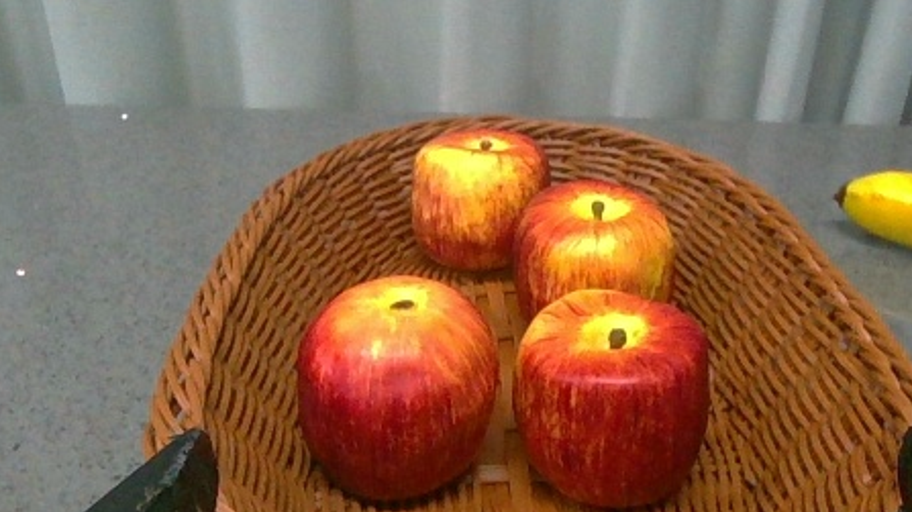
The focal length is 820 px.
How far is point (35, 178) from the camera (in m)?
0.545
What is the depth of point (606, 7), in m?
0.650
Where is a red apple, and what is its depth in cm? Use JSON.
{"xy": [478, 178], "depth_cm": 37.8}
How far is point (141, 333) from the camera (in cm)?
38.7
